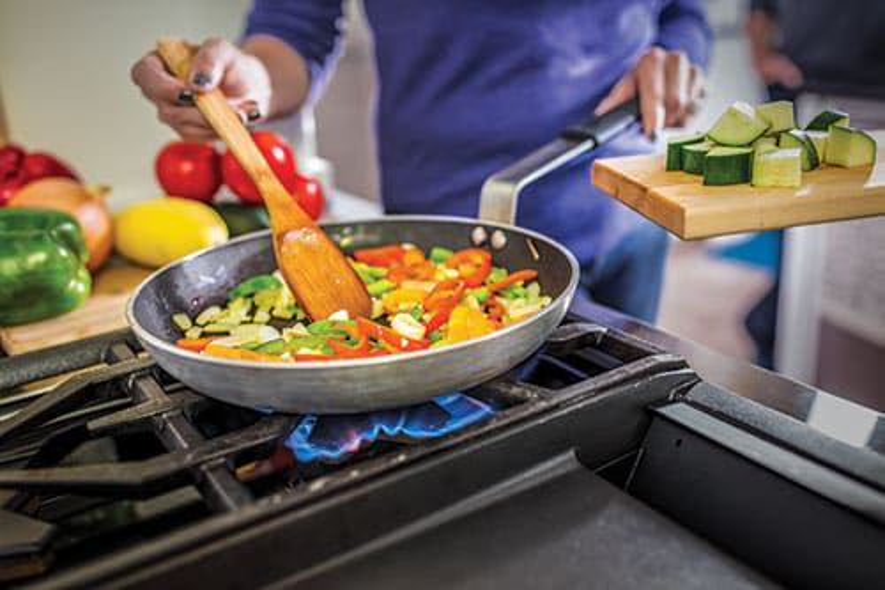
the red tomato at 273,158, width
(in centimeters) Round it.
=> 7
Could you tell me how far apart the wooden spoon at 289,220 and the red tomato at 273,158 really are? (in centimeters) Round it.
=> 30
